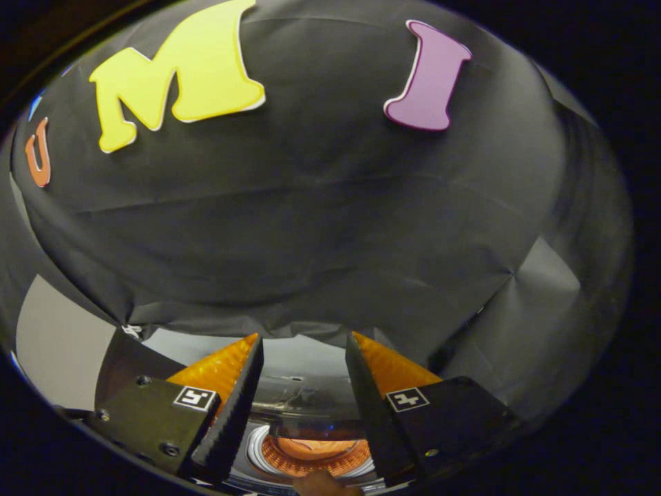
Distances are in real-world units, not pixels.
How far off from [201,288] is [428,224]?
651 mm

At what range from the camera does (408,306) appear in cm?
65.0

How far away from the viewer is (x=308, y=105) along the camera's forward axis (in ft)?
0.794

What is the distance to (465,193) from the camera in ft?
1.219

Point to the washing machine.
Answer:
(303,386)

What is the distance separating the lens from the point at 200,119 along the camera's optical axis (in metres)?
0.221

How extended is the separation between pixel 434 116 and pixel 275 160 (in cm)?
27.8

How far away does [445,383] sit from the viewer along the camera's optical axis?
0.226ft

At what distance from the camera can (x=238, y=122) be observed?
245mm

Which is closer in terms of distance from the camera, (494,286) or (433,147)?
(433,147)

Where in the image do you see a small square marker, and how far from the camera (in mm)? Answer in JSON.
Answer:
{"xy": [196, 397], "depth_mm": 53}

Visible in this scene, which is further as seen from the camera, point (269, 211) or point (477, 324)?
point (477, 324)

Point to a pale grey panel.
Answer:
(59, 348)

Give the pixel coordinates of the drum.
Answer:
[314,455]

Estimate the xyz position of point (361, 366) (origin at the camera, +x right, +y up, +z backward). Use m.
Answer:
(0.018, -0.072, -0.102)

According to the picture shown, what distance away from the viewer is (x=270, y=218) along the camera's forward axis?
407 mm

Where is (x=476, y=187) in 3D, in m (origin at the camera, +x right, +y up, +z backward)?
(0.293, 0.137, -0.352)

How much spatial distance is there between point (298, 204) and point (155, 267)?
0.482 meters

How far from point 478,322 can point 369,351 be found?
1.910ft

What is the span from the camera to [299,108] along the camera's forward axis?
0.244m
